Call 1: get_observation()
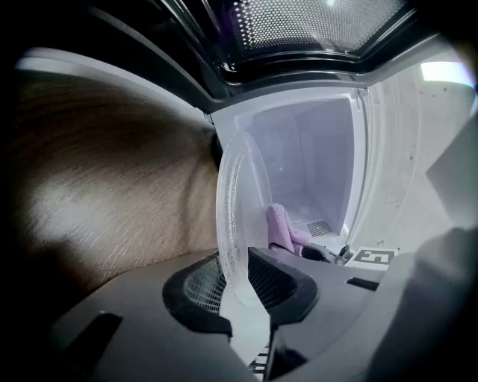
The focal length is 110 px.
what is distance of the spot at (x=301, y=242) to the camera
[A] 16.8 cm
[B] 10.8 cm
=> A
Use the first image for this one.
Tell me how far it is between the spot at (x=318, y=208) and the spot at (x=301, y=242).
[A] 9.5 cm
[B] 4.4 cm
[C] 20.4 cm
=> C
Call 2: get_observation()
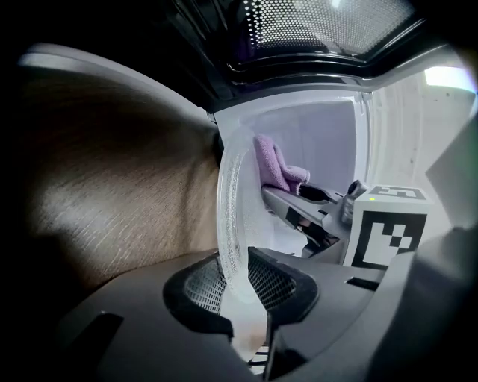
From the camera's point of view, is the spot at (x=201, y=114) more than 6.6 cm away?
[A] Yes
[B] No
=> A
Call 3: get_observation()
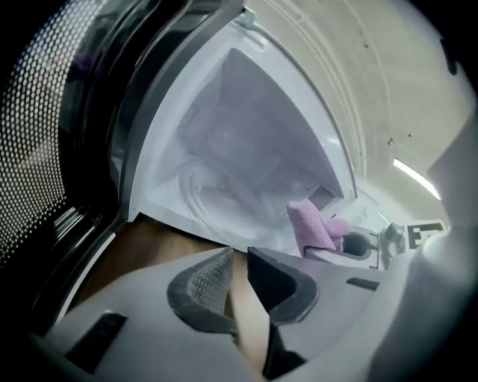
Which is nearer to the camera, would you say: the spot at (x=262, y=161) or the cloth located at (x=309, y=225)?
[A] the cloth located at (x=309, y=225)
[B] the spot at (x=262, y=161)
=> A
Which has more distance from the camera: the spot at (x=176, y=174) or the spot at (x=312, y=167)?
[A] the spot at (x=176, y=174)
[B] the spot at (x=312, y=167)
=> B
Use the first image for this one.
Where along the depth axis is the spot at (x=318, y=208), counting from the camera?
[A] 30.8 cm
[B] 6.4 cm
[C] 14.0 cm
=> A
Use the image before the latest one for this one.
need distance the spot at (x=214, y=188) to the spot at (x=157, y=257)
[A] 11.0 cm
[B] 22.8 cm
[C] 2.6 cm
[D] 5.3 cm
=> A
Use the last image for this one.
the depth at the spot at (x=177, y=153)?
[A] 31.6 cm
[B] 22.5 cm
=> B
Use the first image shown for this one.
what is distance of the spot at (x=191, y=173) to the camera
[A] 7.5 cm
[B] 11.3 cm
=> B
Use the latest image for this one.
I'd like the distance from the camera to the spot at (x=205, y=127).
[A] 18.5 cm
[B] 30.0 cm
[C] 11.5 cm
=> B
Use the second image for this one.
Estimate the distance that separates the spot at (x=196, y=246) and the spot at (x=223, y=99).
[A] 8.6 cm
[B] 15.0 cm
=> B
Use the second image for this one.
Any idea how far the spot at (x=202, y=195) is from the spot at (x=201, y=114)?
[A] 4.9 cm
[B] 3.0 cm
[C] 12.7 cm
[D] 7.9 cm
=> C
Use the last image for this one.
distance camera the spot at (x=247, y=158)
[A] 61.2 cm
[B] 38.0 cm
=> B
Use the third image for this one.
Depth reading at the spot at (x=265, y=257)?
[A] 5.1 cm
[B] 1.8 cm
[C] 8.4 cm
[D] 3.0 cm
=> C
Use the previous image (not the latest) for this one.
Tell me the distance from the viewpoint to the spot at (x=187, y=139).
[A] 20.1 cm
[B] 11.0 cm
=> B
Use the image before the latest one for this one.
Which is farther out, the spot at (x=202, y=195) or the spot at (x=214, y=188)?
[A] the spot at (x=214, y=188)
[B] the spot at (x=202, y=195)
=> A
